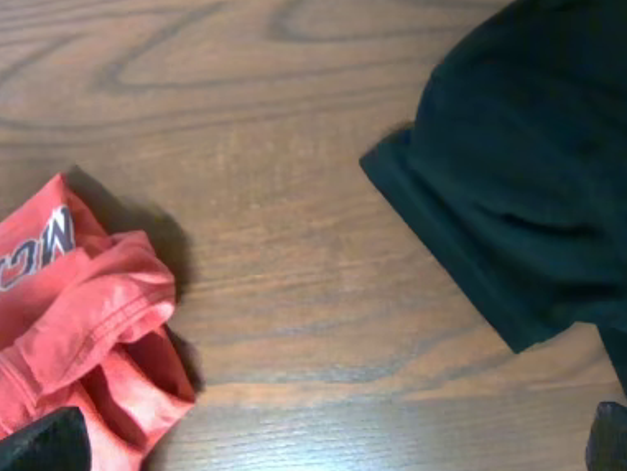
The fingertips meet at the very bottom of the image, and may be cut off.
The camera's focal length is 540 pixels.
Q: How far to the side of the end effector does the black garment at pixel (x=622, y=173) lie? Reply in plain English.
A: 0.163 m right.
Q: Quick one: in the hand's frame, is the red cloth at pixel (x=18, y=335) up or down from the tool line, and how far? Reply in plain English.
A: The up/down offset of the red cloth at pixel (x=18, y=335) from the tool axis, in gripper coordinates, is 0.100 m down.
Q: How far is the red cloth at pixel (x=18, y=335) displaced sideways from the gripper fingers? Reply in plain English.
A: 0.184 m left to line up with the red cloth.
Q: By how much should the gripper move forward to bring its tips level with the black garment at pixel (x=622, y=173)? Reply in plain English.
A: About 0.223 m, forward only.
